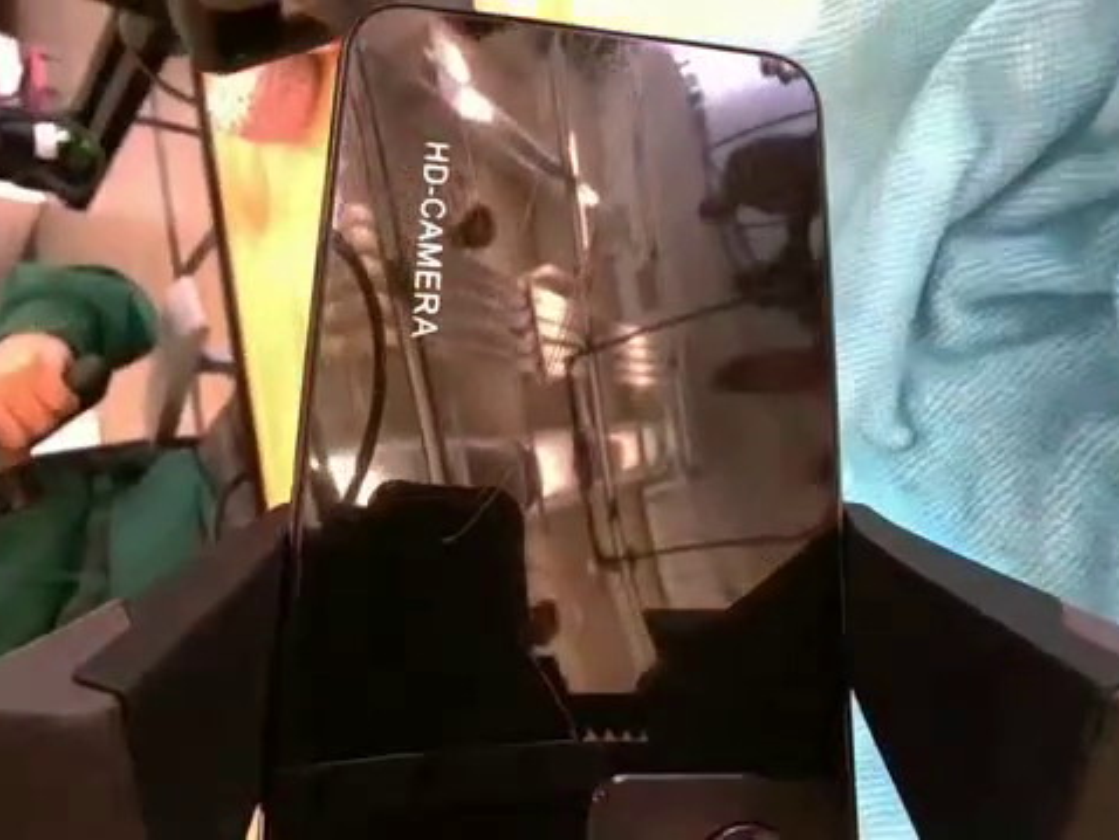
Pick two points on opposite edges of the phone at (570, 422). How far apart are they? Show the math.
Real size ≈ 6.8 cm
Opposite edges: (300, 422), (834, 422)
Size in pixels = 834 - 300 = 534 px
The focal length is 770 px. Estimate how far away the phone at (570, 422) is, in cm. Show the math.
Distance = focal length * real size / size in pixels = 770 * 6.8 / 534 = 9.8 cm
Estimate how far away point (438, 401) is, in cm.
9.4
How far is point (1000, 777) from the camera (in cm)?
7.3
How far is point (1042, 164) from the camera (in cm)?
16.1
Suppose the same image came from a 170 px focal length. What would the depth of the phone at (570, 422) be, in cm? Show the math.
Distance = focal length * real size / size in pixels = 170 * 6.8 / 534 = 2.2 cm
